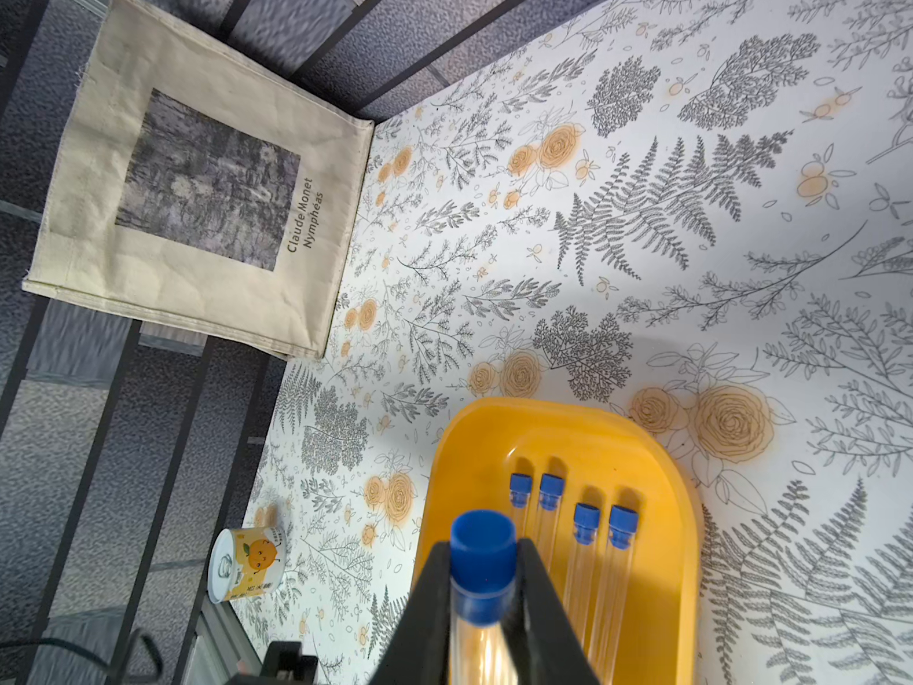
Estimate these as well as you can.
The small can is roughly nine centimetres across.
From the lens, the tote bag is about forty-nine centimetres away.
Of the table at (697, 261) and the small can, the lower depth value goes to the table.
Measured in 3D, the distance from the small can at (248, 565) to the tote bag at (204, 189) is forty-three centimetres.
